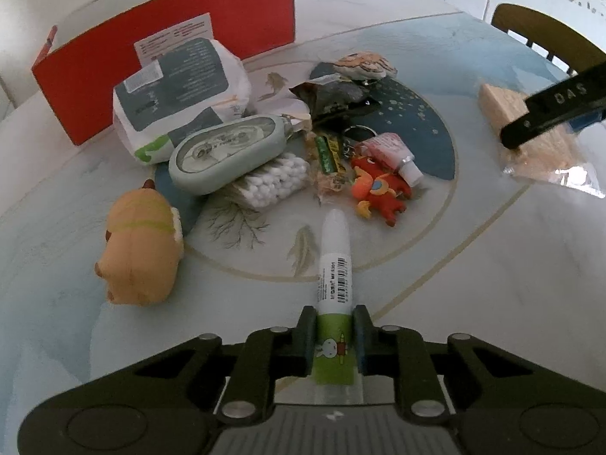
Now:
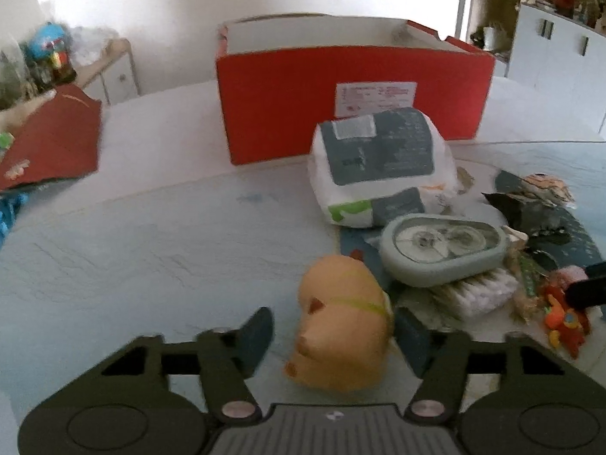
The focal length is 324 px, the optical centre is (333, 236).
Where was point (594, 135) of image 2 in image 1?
[449, 9]
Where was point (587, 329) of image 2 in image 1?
[407, 193]
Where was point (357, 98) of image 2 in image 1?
[156, 47]
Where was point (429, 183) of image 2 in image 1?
[222, 99]
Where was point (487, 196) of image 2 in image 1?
[293, 91]
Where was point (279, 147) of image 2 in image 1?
[106, 116]
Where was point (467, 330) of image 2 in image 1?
[270, 220]
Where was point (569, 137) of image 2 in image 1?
[413, 15]
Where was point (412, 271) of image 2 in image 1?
[190, 182]
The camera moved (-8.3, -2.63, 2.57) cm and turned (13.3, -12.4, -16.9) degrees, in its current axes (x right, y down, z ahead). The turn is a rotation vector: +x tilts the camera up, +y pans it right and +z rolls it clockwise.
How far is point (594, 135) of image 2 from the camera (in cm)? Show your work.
In image 1: (449, 9)
Lens distortion: too large to triangulate
Depth: about 43.0 cm
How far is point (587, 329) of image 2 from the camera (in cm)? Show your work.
In image 1: (407, 193)
Lens distortion: too large to triangulate
Depth: about 16.5 cm
